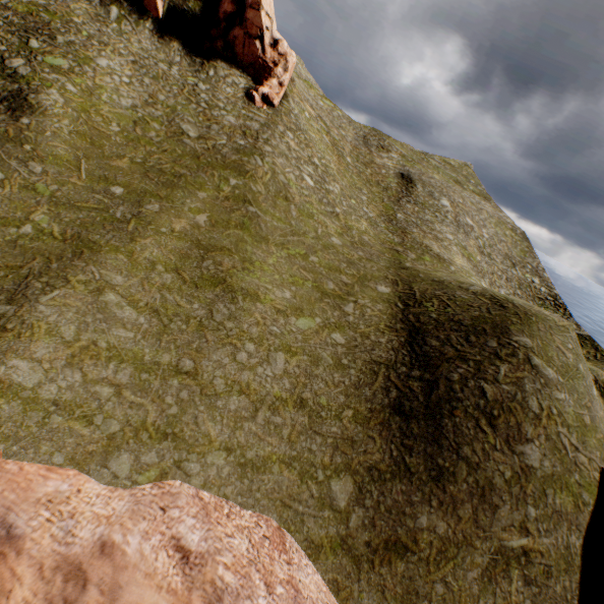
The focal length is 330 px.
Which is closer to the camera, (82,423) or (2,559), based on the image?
(2,559)

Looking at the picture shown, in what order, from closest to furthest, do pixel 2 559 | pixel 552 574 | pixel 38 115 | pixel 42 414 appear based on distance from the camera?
pixel 2 559, pixel 42 414, pixel 552 574, pixel 38 115

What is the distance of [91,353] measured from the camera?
51.5 ft

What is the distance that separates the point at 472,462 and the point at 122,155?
31412 millimetres

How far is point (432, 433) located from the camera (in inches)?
702

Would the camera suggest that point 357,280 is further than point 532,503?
Yes

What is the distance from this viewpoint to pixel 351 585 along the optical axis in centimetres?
1396

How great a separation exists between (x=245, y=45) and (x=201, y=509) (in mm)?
44618

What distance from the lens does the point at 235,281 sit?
2146cm

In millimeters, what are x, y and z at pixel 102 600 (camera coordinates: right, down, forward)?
(-6558, 9819, 10596)

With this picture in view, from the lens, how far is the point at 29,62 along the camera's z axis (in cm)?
2644

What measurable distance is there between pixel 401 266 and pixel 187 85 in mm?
28227

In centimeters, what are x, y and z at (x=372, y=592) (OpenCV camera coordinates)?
(313, 1282, 1396)

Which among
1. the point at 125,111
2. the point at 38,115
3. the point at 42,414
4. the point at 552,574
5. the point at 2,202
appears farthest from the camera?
the point at 125,111

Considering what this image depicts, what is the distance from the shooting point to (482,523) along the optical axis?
627 inches

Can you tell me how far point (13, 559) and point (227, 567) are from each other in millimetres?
6894

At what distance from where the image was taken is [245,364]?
18491 millimetres

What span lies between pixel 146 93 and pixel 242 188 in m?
13.9

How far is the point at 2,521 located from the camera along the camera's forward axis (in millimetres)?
10943

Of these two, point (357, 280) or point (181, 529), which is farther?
point (357, 280)

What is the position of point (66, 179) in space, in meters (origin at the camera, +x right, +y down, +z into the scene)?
(-15.56, -8.08, 22.13)

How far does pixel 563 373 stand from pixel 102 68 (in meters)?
43.4

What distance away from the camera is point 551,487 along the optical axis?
17230mm
